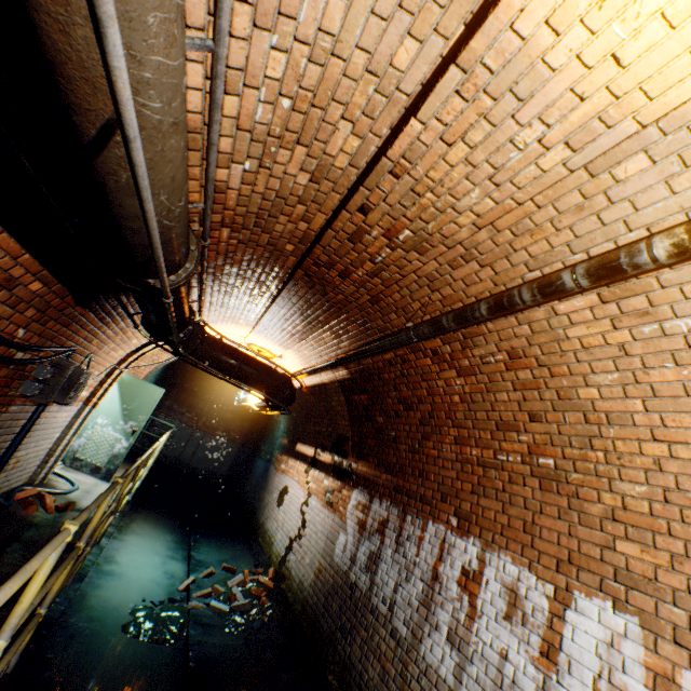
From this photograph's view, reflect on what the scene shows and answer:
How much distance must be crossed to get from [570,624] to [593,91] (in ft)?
10.5

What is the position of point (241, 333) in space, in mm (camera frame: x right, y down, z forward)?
(-2301, -274, 7629)

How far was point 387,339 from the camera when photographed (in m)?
3.56

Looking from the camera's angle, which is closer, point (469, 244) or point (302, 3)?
point (302, 3)

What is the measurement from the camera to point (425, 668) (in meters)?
3.21

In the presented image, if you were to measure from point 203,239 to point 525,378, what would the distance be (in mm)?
2772

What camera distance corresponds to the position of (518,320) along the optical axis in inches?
108

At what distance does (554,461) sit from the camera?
2.79 m

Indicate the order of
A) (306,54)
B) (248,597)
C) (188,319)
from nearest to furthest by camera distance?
(306,54) < (188,319) < (248,597)

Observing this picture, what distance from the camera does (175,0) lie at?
33.7 inches

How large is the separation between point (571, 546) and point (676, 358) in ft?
5.08

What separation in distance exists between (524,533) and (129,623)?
5.37 meters

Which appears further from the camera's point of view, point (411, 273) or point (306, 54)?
point (411, 273)

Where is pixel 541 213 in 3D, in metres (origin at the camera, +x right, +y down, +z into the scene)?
(1.21, -0.81, 2.13)

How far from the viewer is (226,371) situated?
513cm

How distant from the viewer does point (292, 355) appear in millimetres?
7609

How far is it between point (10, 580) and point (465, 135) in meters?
2.66

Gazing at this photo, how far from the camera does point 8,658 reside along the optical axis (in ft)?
6.73

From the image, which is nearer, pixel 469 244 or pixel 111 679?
pixel 469 244

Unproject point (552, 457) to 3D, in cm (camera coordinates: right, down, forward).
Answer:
(168, 91, 281)

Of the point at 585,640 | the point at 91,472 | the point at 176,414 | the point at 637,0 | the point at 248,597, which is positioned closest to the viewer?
the point at 637,0

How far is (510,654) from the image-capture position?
8.71 feet

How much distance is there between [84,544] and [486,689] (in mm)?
3320
